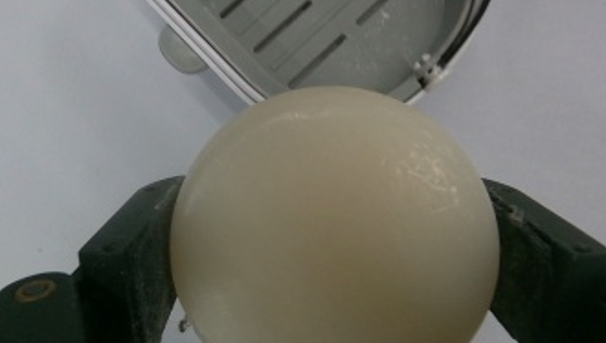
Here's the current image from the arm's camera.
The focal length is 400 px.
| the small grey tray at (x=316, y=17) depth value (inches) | 5.3 |
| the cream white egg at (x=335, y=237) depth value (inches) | 2.9 |
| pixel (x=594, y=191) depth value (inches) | 6.3 |
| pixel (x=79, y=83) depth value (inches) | 7.3 |
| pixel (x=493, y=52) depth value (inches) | 6.4 |
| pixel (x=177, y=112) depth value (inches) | 7.1 |
